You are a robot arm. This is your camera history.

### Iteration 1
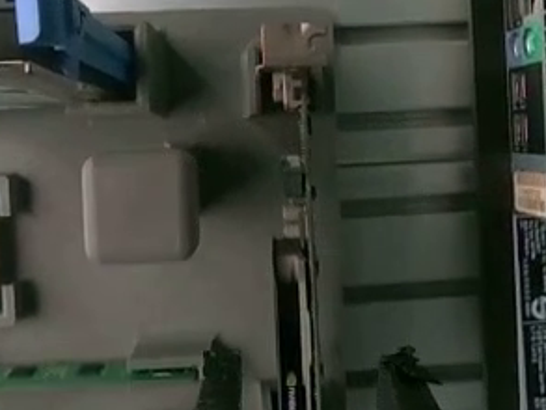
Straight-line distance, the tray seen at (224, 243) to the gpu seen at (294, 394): 0.09 meters.
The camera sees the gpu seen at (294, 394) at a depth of 0.26 meters.
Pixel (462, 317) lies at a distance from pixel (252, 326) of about 0.10 meters.

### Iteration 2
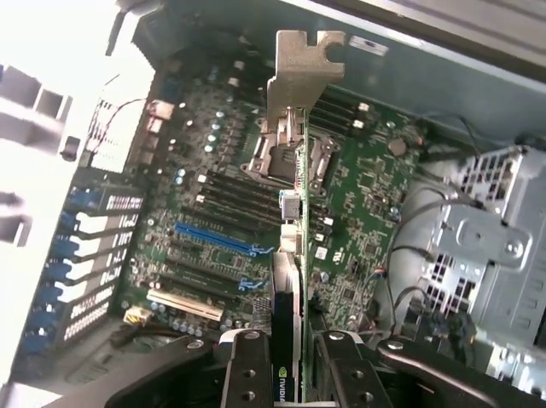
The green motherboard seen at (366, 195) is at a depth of 0.39 meters.
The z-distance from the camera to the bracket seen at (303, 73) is 0.11 meters.
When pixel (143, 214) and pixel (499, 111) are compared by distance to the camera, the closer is pixel (499, 111).
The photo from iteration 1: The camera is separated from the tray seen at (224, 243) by 0.34 meters.
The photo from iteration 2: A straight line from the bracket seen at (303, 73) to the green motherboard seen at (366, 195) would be 0.30 meters long.

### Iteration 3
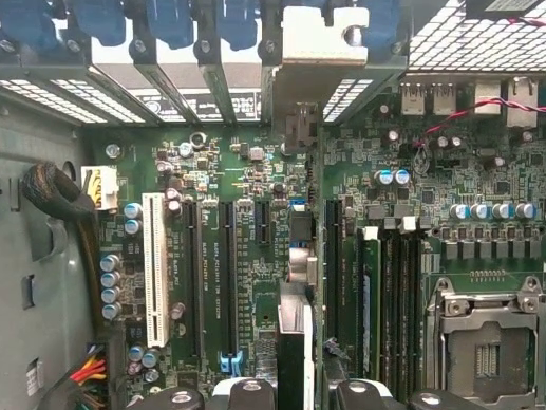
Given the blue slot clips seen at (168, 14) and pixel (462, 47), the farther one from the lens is pixel (462, 47).
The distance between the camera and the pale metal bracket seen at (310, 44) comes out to 0.11 meters.
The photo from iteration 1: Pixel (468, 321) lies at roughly 0.35 meters from the camera.
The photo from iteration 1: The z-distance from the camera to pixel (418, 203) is 0.34 meters.
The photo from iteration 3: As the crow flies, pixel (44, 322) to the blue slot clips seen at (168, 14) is 0.15 meters.
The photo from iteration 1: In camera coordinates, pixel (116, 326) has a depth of 0.34 meters.
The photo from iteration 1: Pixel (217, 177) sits 0.33 meters from the camera.
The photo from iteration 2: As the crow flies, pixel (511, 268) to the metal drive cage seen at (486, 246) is 0.03 meters.
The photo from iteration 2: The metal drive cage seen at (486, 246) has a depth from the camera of 0.31 meters.
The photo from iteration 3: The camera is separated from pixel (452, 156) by 0.24 meters.
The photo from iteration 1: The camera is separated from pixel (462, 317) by 0.35 meters.
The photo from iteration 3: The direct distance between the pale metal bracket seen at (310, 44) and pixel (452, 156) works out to 0.16 meters.
